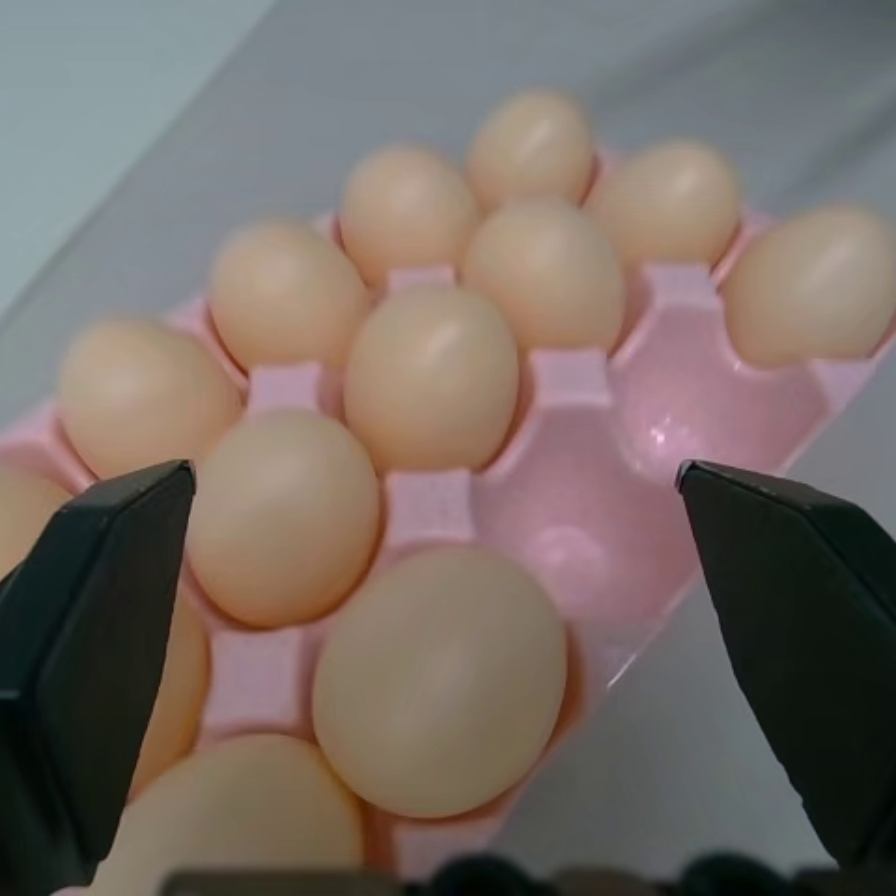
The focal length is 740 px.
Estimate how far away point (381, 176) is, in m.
0.193
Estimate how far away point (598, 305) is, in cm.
16.7
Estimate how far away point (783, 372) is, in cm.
17.0
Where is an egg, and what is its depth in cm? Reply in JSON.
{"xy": [439, 676], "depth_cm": 10.7}
